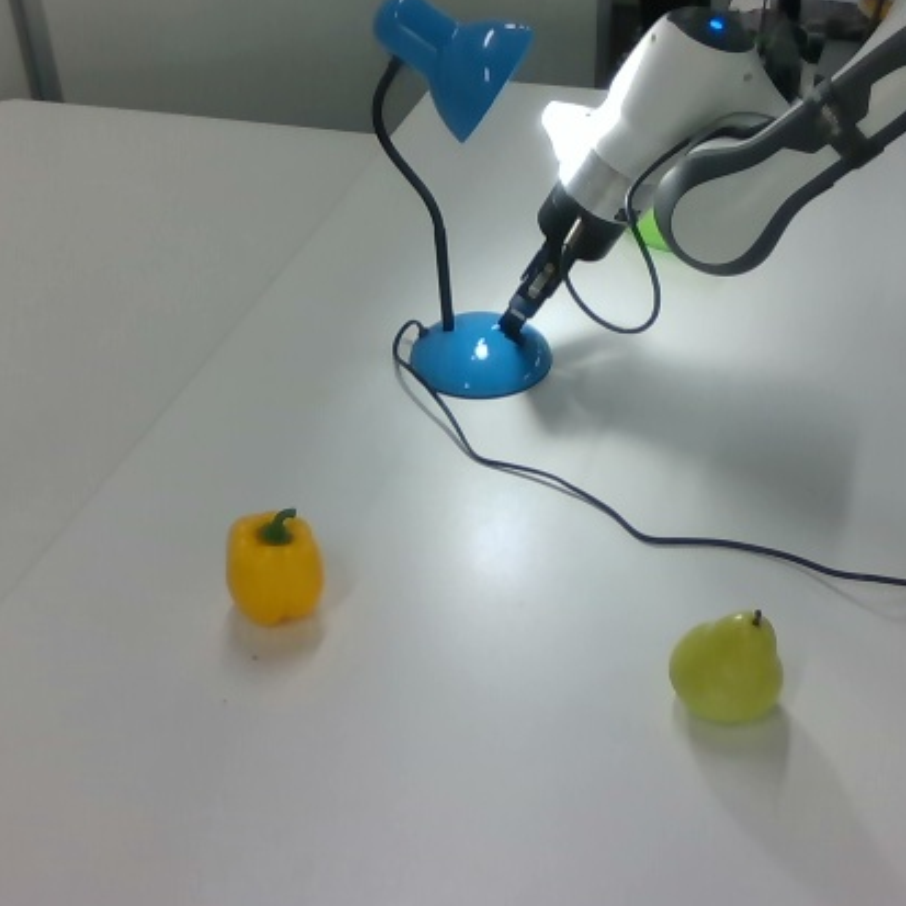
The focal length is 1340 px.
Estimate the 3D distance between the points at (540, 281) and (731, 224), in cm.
23.4
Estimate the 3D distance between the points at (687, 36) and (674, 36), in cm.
1.0
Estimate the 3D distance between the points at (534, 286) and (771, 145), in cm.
28.2
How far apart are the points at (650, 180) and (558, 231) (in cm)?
9.9
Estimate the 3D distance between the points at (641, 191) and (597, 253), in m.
0.082
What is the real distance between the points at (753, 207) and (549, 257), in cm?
23.9
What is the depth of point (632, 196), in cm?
112.7
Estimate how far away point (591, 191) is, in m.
1.133
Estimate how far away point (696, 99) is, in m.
1.055
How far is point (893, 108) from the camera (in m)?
0.938
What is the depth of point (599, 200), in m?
1.134
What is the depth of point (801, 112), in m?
0.961
